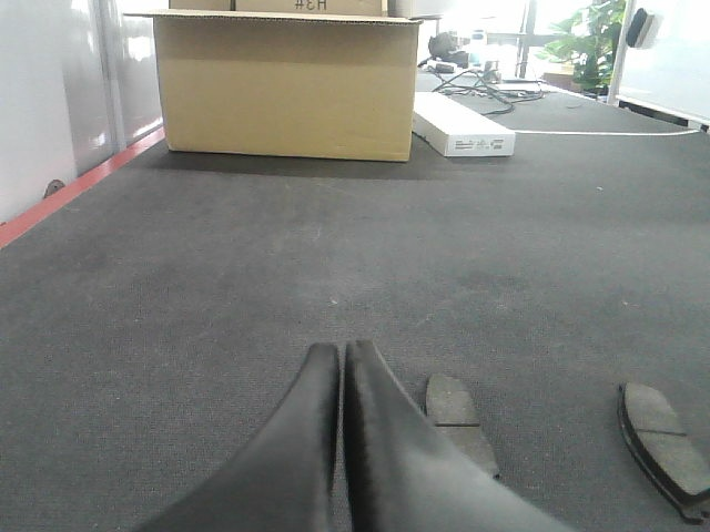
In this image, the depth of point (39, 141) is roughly 31.1 in.
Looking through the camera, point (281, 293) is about 20.5 in away.
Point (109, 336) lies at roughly 17.6 in from the camera.
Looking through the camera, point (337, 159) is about 39.7 in away.
